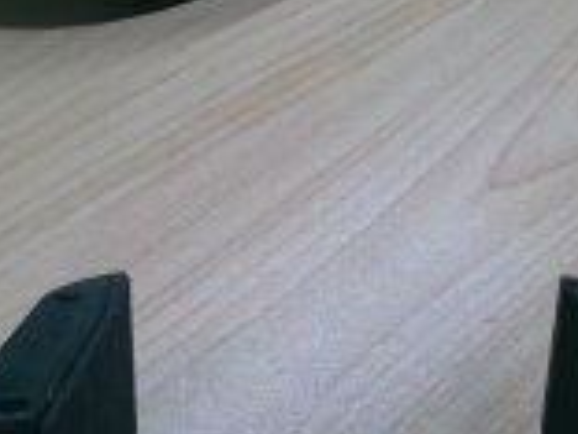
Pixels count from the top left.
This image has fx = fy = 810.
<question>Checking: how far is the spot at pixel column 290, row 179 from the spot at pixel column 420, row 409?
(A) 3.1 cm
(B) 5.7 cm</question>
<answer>(B)</answer>
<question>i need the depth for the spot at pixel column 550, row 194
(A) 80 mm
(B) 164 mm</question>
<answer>(B)</answer>
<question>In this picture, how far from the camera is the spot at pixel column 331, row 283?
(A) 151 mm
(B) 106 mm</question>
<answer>(A)</answer>
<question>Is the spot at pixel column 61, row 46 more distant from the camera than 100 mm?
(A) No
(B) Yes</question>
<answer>(B)</answer>
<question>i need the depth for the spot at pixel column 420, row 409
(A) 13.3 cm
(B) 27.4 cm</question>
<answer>(A)</answer>
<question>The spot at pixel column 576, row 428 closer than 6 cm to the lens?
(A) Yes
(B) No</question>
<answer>(B)</answer>
